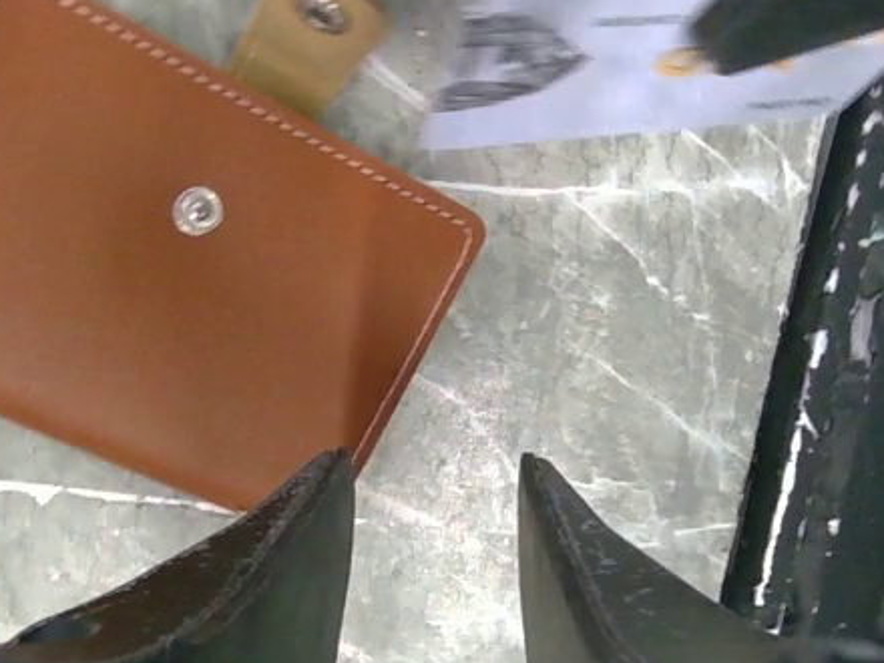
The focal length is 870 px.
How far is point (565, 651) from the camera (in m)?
0.09
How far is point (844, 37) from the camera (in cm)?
12.5
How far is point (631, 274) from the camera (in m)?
0.21
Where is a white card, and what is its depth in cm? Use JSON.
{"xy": [575, 65], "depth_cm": 13.1}
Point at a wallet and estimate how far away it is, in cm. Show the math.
Position in the image: (137, 264)
Endpoints: (60, 439), (245, 84)
Size in pixels = √((245 − 60)² + (439 − 84)²) = 400 px
Real size ≈ 7.8 cm
Depth = focal length × real size / size in pixels = 870 × 7.8 / 400 = 17.0 cm
